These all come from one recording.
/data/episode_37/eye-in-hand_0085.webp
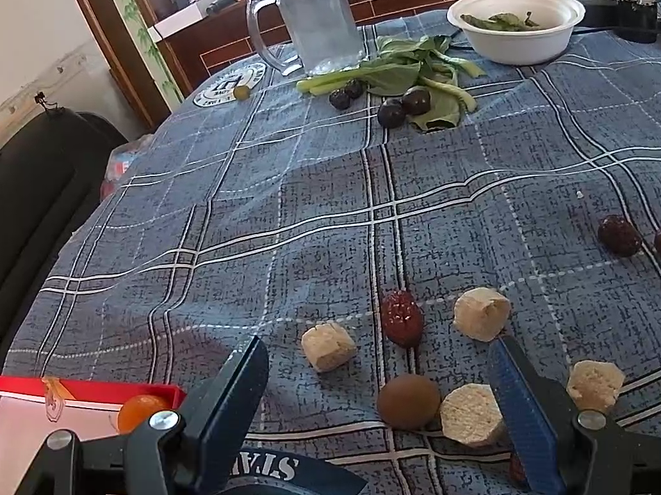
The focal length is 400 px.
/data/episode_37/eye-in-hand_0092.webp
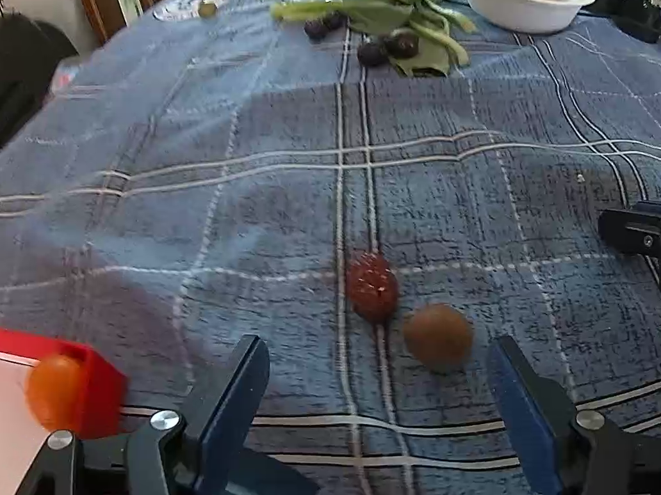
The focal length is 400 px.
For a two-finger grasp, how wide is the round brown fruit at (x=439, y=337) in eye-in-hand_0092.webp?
Around 2.5 centimeters, I'd say.
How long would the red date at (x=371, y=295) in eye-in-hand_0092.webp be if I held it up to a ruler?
around 2.9 centimeters
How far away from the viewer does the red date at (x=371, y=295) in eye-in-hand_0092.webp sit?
About 15.0 centimeters.
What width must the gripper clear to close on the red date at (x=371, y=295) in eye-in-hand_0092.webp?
Somewhere near 2.0 centimeters.
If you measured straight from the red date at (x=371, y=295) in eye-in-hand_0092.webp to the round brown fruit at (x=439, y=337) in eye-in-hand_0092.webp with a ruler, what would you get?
I'd say 3.3 centimeters.
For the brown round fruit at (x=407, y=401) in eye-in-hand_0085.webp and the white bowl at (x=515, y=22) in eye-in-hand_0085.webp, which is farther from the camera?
It's the white bowl.
